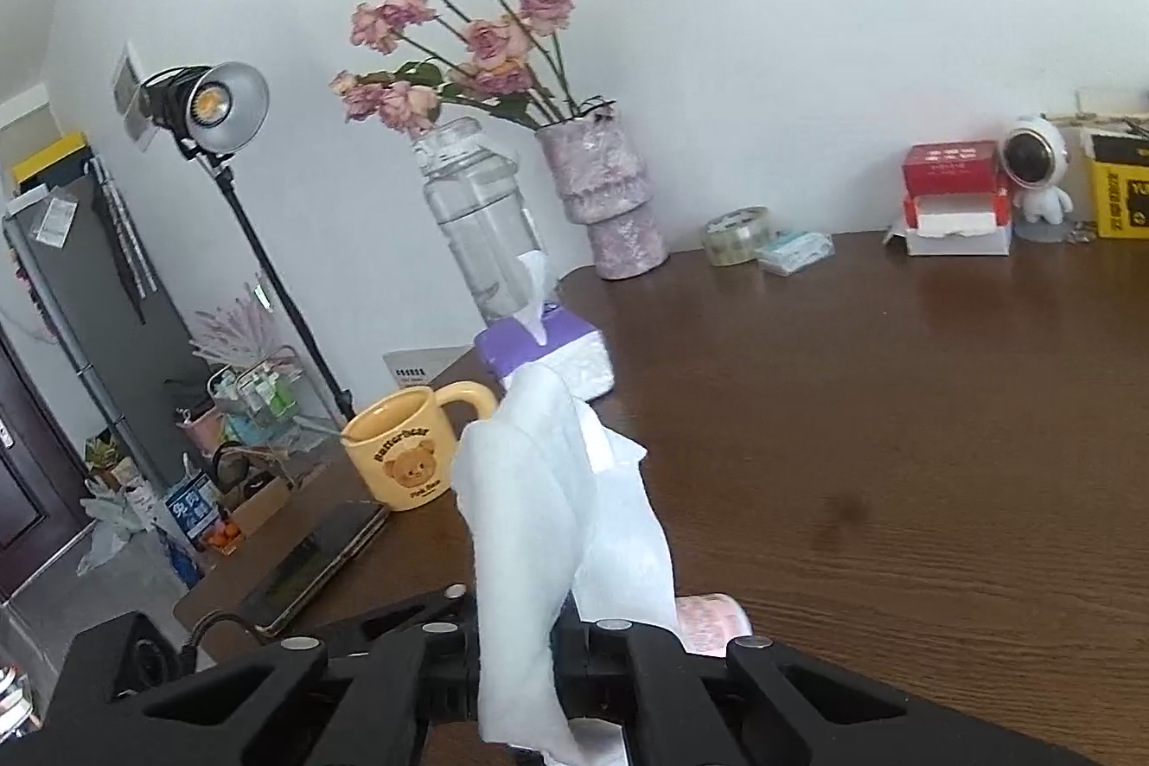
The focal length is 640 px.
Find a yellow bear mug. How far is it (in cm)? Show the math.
Location: (401, 443)
Edges: (362, 477), (494, 396)
Size in pixels = √((494 - 362)² + (477 - 396)²) = 155 px
Actual size ≈ 13.6 cm
Distance = focal length × actual size / size in pixels = 640 × 13.6 / 155 = 56.2 cm
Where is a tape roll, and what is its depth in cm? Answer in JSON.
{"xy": [732, 236], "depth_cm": 73.0}
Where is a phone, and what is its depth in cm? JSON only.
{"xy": [276, 603], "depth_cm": 49.3}
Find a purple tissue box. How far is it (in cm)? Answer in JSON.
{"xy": [574, 353], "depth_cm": 56.0}
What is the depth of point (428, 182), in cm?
66.4
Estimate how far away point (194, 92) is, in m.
0.891
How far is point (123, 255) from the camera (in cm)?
233.0
